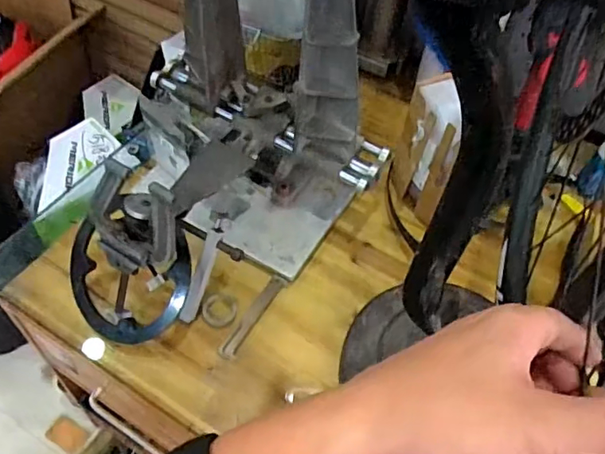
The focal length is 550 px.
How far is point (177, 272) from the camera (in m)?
0.582
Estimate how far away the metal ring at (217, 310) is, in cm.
71.7
